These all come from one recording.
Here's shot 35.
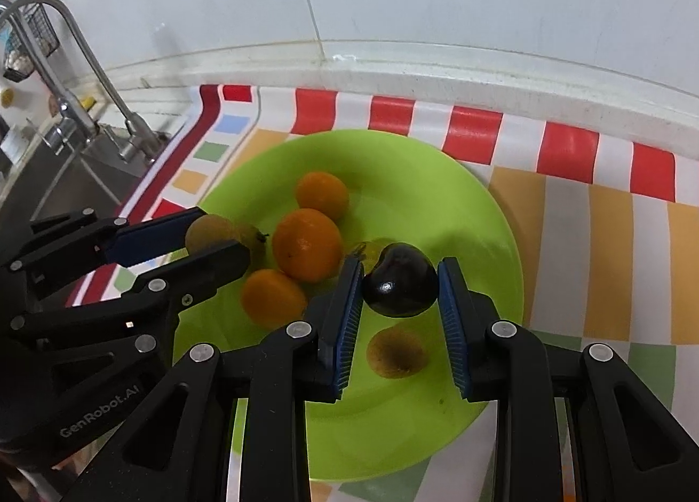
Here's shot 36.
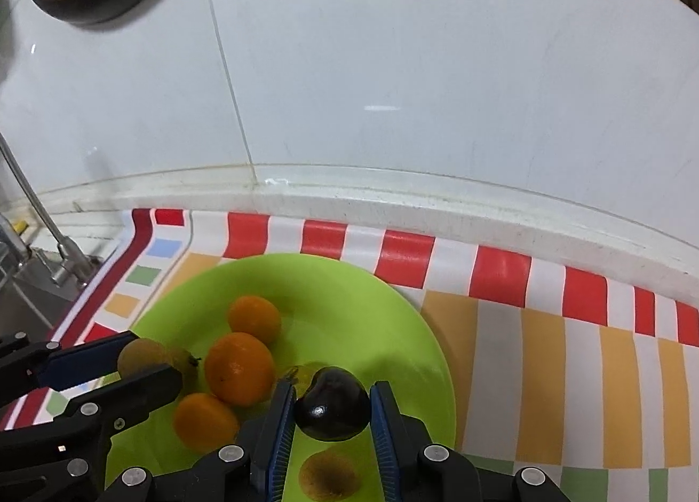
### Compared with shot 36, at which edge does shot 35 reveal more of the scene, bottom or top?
bottom

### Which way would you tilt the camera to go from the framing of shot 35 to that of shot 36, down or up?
up

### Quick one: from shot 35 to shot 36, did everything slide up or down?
down

